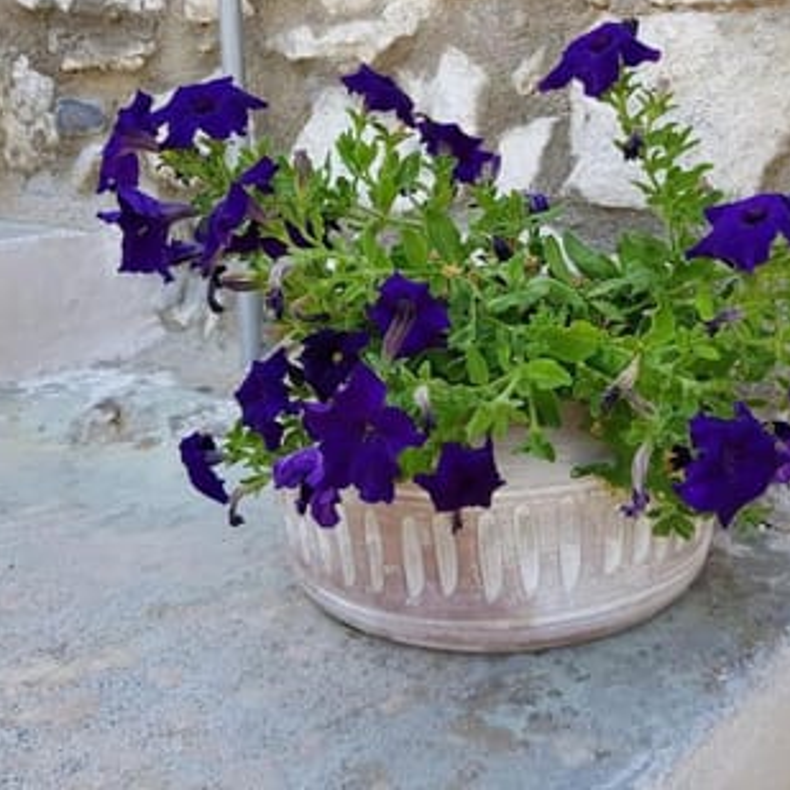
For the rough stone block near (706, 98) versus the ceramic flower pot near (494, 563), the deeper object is the rough stone block.
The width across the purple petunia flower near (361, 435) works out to 7.4 centimetres.
